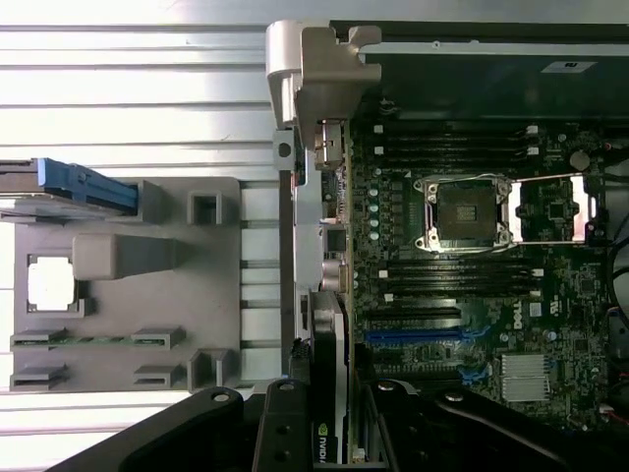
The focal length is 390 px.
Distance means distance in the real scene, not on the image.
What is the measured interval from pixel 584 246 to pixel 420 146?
19.1 centimetres

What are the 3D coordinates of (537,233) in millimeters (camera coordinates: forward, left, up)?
(377, -219, 7)

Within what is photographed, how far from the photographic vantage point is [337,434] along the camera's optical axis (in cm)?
13.3

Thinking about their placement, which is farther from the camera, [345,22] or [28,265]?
[28,265]

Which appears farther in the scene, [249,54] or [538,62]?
[249,54]

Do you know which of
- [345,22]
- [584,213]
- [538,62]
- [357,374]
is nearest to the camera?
[357,374]

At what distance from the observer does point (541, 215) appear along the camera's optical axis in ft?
1.238

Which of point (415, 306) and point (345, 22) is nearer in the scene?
point (345, 22)

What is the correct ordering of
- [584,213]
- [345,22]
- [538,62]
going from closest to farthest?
[345,22] < [538,62] < [584,213]

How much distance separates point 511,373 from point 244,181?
320 mm

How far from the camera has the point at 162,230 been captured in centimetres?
37.9

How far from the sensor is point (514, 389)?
36.8cm

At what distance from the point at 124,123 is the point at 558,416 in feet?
1.703

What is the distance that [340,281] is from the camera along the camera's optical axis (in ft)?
0.490

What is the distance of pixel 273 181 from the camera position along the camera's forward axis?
38.8cm

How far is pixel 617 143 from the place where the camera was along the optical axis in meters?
0.396

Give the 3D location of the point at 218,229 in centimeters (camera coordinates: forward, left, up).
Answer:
(38.1, 9.3, 1.1)

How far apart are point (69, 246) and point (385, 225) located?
0.307 metres

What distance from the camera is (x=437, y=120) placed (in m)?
0.373

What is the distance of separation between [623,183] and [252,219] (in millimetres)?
386

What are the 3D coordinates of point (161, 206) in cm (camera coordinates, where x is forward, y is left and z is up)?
(37.8, 14.9, 3.4)

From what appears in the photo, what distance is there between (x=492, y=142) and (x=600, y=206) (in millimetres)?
127

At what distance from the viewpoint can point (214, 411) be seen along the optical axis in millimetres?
92
